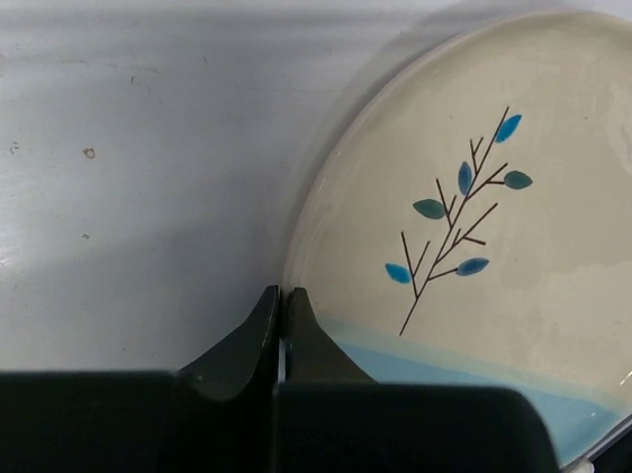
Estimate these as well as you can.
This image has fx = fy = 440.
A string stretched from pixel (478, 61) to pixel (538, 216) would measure 0.07 m.
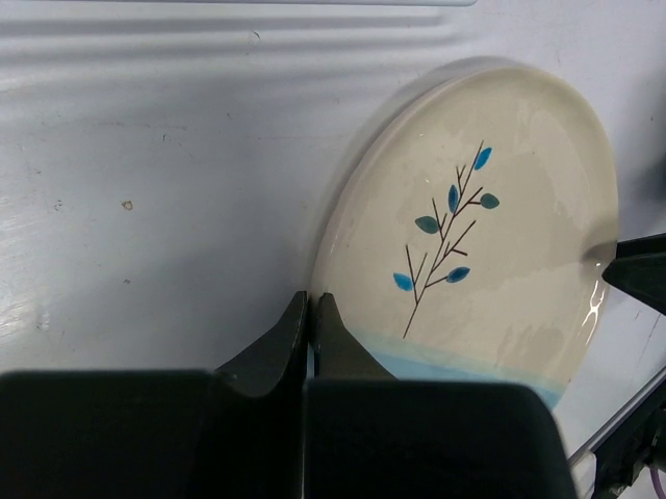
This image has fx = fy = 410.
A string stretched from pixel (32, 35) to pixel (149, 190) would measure 0.04 m.
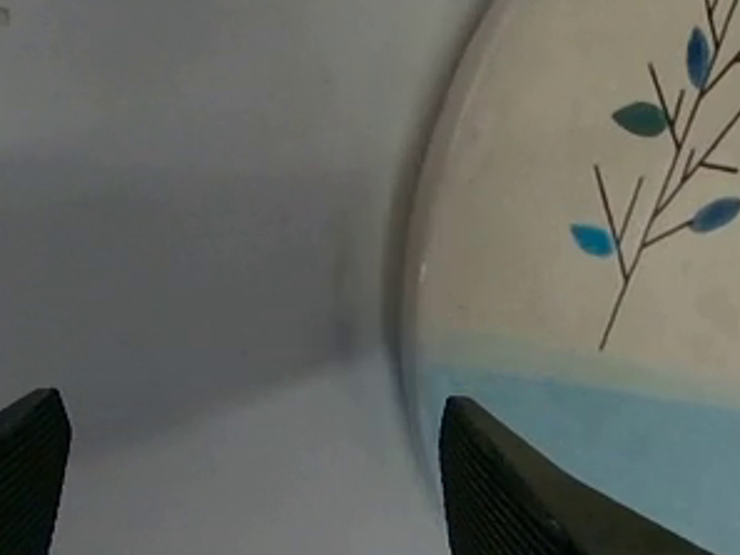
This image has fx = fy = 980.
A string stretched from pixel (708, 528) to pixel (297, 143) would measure 0.17 m.
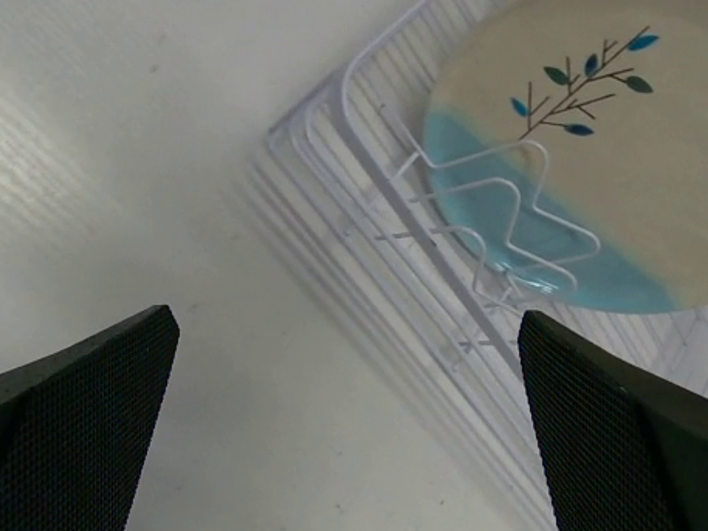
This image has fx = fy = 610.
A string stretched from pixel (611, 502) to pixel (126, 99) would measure 0.26 m.
